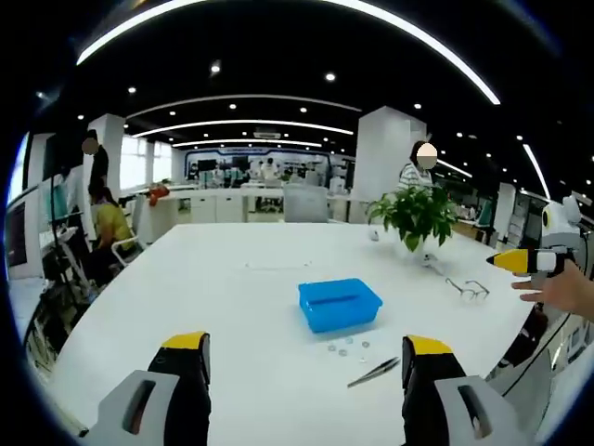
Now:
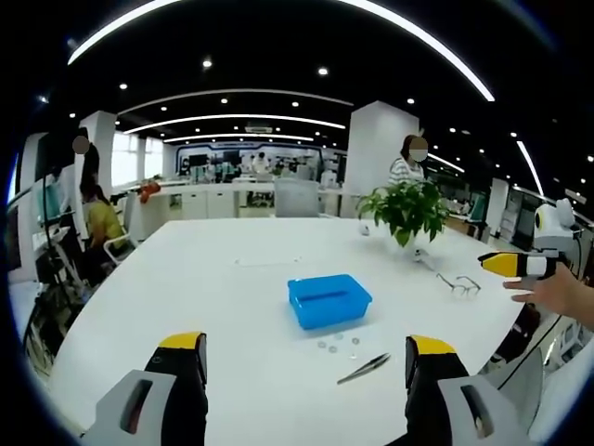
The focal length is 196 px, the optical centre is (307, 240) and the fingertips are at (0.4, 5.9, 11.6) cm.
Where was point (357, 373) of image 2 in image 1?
[367, 376]
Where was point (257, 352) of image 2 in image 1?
[267, 355]
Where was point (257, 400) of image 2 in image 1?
[266, 401]
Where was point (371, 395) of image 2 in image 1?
[381, 398]
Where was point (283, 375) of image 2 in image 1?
[293, 378]
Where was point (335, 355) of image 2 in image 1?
[345, 358]
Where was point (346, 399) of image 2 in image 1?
[356, 402]
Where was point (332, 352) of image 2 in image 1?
[342, 355]
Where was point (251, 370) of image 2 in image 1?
[261, 372]
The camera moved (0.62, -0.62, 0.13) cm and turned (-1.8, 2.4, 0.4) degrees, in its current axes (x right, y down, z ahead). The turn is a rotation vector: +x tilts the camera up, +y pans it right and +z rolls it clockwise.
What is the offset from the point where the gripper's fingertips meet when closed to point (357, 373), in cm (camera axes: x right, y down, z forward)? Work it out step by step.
In image 1: (367, 376)
Lens distortion: too large to triangulate
Depth ≈ 27.7 cm
Right of the camera ≈ 8.6 cm
Down from the camera ≈ 23.1 cm
Offset = (right, down, depth) − fingertips = (8.6, 23.1, 27.7) − (0.4, 5.9, 11.6) = (8.2, 17.2, 16.1) cm
Between the fingers? no
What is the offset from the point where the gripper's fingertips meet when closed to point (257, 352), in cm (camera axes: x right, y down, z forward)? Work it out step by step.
In image 1: (267, 355)
Lens distortion: too large to triangulate
Depth ≈ 30.8 cm
Right of the camera ≈ -9.2 cm
Down from the camera ≈ 20.4 cm
Offset = (right, down, depth) − fingertips = (-9.2, 20.4, 30.8) − (0.4, 5.9, 11.6) = (-9.6, 14.5, 19.2) cm
Between the fingers? no
